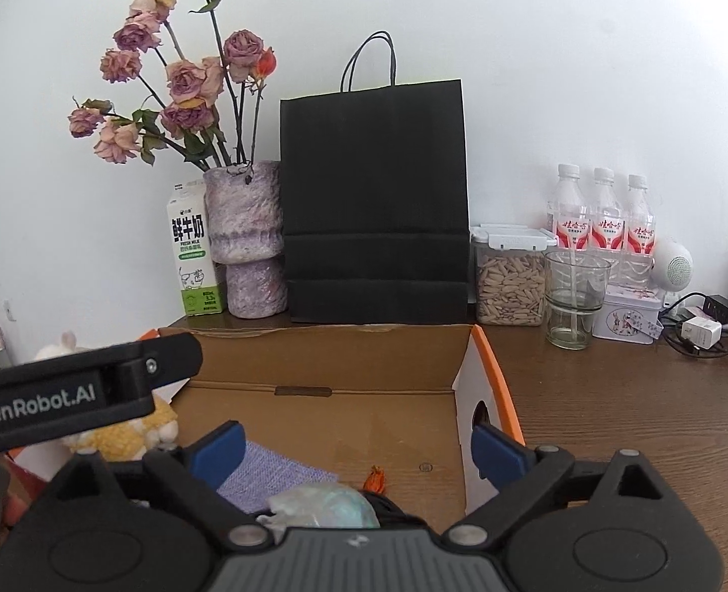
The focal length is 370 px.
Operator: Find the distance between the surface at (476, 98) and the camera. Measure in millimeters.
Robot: ~497 millimeters
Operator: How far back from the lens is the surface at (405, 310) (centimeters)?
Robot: ~50.6 centimeters
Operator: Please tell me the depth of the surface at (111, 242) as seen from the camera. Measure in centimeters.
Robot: ~74.5 centimeters
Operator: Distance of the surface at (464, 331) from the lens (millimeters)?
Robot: ~319 millimeters
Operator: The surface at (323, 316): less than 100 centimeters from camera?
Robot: Yes
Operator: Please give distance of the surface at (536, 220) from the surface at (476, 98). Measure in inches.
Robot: ~8.3 inches
